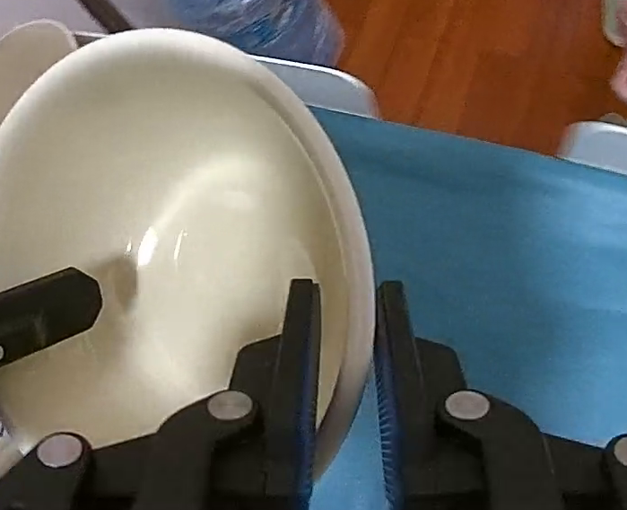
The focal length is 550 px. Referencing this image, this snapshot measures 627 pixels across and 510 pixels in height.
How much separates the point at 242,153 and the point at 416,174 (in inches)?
4.75

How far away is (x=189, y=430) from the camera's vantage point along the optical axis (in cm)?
7.3

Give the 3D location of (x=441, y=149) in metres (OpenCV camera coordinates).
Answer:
(0.057, -0.046, 0.238)

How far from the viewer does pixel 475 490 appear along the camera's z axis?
0.219 ft

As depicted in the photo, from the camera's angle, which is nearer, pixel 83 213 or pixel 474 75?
pixel 83 213

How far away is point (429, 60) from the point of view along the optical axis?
981 millimetres

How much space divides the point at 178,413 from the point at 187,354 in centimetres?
7.3

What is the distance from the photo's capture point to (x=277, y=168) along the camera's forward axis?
135mm

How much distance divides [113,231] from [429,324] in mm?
137

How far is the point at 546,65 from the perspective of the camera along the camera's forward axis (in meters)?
0.917

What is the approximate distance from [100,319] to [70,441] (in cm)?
8.2

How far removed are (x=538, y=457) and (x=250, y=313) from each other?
0.092 metres

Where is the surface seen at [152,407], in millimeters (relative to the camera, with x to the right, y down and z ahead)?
(-43, 42, 139)

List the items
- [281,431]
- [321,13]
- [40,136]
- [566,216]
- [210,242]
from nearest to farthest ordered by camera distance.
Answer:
[281,431] < [40,136] < [210,242] < [566,216] < [321,13]

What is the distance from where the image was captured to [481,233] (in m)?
0.228

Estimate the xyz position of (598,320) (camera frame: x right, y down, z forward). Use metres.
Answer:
(0.118, 0.031, 0.208)

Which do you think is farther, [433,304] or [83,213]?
[433,304]

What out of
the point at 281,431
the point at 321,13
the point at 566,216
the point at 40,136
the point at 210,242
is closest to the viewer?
the point at 281,431

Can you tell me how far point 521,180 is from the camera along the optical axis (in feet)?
0.740

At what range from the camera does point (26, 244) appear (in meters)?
0.132

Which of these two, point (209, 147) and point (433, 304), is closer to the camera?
point (209, 147)

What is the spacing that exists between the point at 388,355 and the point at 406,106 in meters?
0.943

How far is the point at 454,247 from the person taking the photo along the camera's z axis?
0.757 ft
